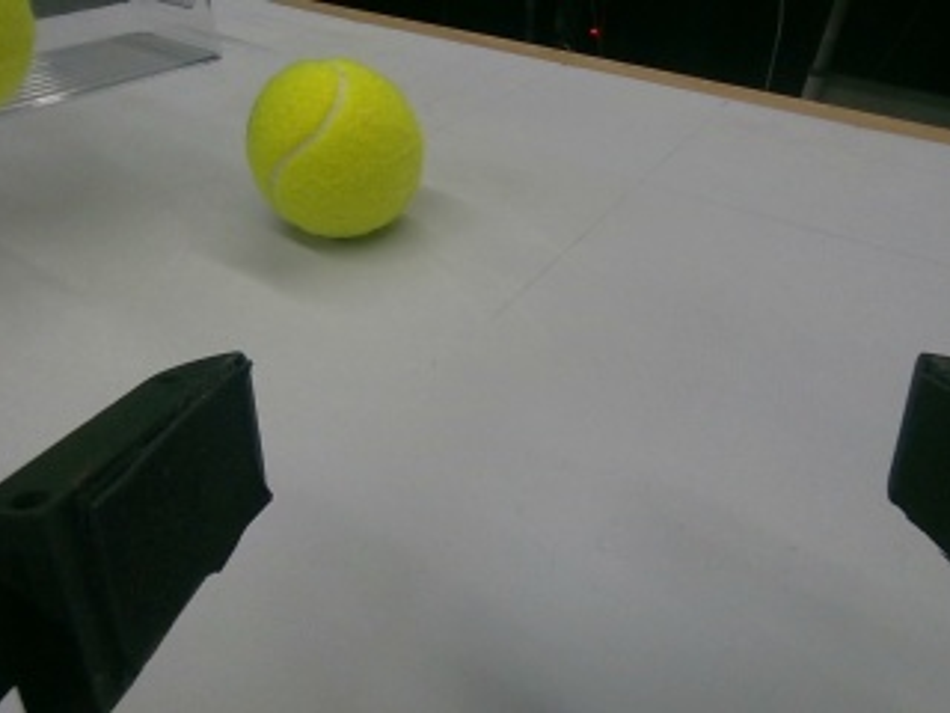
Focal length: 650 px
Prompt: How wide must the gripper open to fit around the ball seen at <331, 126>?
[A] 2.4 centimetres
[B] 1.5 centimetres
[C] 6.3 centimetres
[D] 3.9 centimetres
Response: [C]

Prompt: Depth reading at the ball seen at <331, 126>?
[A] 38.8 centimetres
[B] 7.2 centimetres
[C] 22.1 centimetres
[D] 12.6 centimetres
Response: [C]

